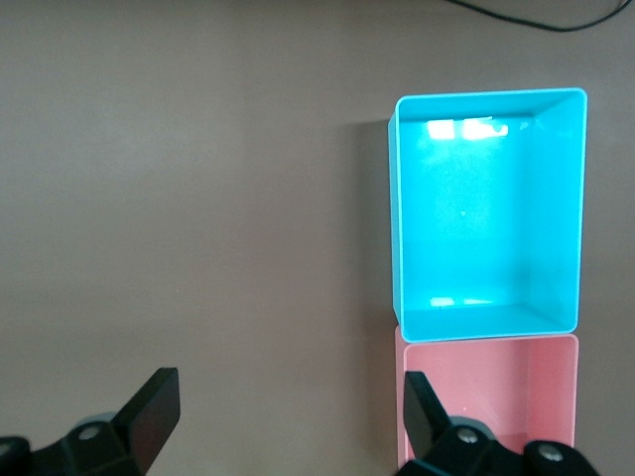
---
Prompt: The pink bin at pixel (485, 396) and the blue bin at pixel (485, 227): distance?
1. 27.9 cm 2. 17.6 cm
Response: 1

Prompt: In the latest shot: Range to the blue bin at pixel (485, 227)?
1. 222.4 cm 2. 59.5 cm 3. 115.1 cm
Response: 2

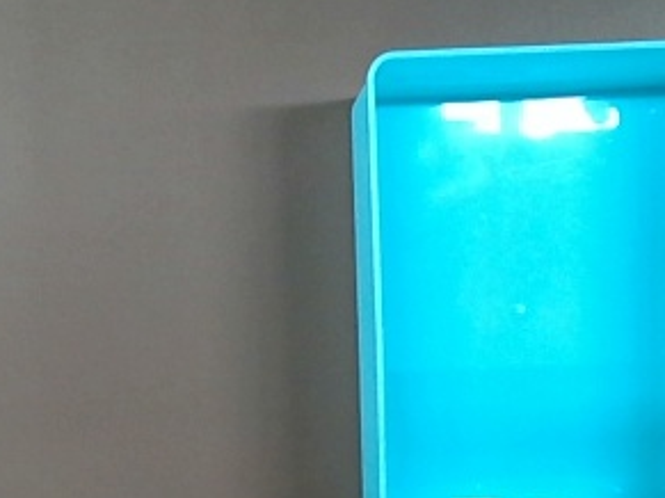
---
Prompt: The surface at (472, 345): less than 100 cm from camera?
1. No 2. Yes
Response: 2

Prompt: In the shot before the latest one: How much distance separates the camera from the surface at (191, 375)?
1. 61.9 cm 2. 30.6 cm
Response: 1

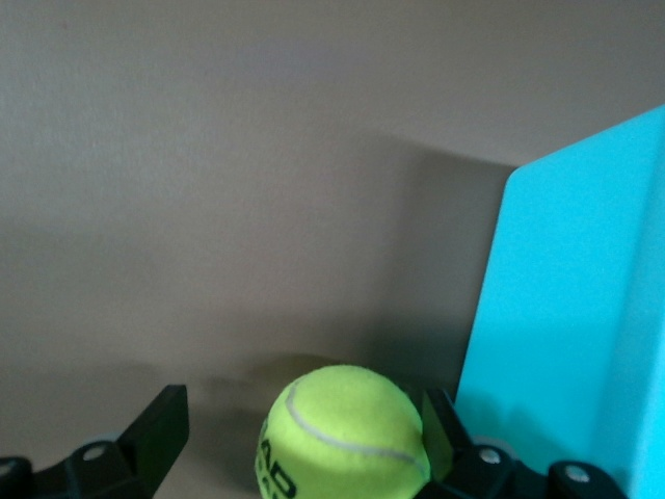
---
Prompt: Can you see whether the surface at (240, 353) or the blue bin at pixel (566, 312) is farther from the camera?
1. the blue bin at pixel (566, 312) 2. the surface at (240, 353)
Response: 2

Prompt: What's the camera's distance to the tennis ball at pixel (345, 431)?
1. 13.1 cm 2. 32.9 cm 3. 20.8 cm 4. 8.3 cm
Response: 1

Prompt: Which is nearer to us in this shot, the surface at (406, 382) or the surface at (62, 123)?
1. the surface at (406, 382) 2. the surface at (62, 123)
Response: 2

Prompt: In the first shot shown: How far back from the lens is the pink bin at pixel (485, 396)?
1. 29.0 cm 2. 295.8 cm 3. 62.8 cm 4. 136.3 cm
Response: 3

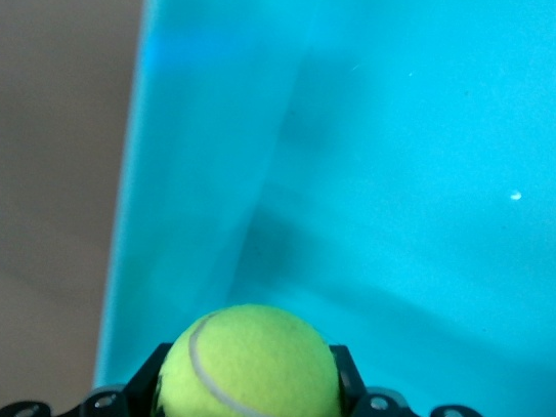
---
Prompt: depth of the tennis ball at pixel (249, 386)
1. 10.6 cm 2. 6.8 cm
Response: 1

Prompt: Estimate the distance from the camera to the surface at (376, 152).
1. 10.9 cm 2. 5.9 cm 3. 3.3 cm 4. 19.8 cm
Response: 4

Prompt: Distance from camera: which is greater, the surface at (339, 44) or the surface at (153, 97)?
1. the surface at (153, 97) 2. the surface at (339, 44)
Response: 2

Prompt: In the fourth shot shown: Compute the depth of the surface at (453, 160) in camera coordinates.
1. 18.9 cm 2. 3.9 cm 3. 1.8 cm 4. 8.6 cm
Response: 1

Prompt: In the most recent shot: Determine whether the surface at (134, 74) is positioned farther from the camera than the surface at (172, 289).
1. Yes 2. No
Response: 1

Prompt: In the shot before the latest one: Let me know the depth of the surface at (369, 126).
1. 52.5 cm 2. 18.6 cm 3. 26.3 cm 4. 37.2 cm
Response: 2

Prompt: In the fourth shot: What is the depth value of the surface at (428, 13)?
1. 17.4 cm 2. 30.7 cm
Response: 1

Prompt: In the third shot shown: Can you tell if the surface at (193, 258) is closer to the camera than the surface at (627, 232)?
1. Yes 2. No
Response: 2

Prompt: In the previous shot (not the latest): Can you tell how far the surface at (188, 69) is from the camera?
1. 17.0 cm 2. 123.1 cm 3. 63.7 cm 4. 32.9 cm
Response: 1

